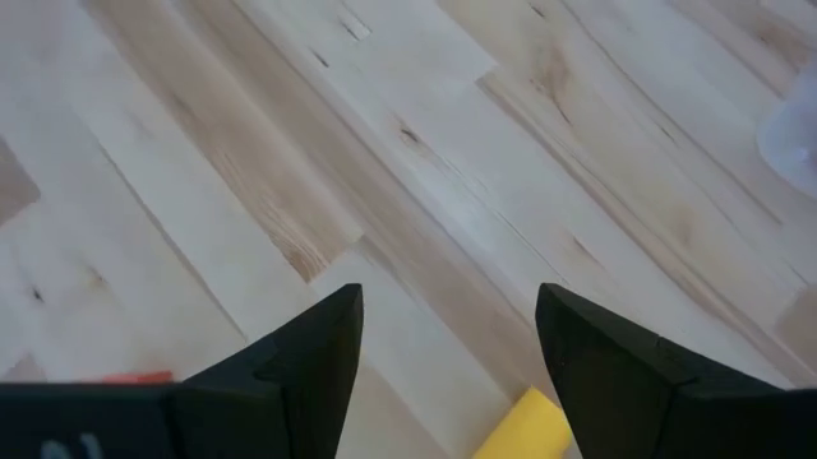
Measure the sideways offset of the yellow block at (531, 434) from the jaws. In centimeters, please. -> Right: 4 cm.
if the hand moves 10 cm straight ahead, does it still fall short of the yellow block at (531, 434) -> No.
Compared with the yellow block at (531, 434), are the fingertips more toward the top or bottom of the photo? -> Top.
